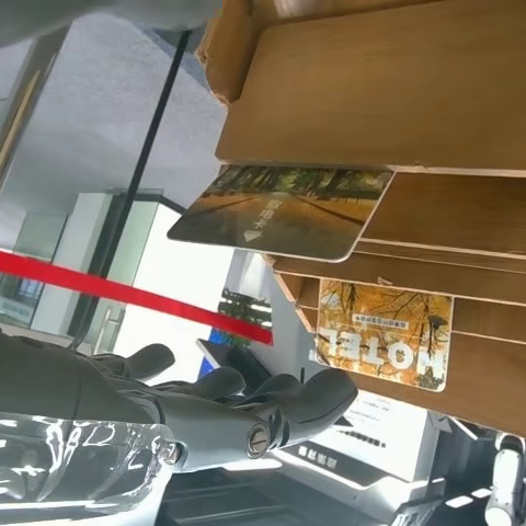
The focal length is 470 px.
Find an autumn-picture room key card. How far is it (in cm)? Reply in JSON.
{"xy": [384, 323], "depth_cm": 16.9}
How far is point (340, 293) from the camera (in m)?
0.181
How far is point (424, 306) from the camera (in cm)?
16.0
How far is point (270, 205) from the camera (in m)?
0.117
